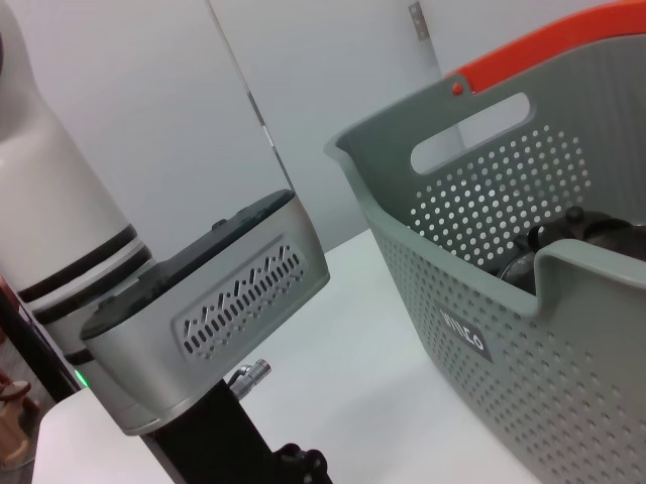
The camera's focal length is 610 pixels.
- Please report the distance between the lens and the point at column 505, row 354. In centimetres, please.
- ~29.3 cm
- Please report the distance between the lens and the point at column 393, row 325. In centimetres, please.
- ~54.9 cm
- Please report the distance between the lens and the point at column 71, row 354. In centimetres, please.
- ~25.3 cm
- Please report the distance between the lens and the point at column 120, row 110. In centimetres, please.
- ~72.6 cm
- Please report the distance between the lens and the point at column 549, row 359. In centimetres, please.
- ~25.4 cm
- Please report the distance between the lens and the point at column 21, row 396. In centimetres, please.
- ~218.9 cm
